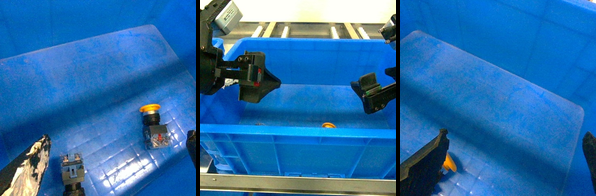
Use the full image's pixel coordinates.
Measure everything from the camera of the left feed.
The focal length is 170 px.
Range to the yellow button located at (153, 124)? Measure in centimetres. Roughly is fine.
around 28 centimetres

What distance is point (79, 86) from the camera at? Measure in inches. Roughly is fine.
around 12 inches

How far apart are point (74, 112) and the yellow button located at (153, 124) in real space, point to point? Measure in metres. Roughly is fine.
around 0.14 metres

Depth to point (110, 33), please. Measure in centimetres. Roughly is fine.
around 37 centimetres

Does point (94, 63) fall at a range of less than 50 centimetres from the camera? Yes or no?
yes

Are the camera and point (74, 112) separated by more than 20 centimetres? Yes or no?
yes

